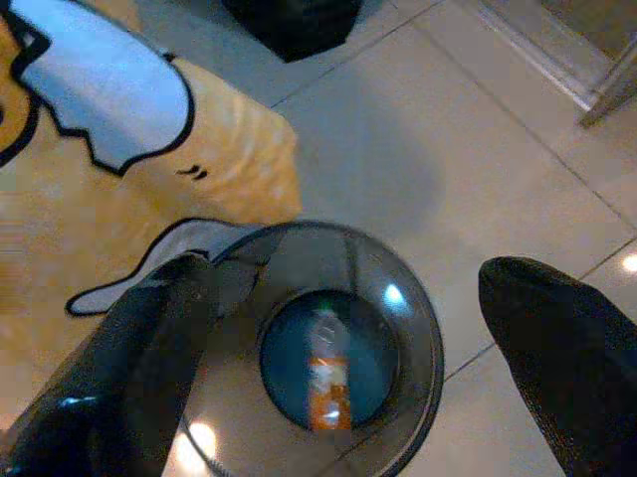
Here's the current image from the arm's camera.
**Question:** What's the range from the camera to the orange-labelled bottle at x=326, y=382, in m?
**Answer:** 0.540 m.

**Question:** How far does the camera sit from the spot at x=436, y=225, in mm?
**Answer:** 665 mm.

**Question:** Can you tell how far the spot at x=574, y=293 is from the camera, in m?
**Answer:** 0.075 m.

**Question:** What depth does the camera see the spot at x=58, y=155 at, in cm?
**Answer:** 21.5 cm.

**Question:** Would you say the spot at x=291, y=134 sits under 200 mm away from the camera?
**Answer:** No.

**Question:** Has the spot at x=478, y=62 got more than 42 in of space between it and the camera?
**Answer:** No.

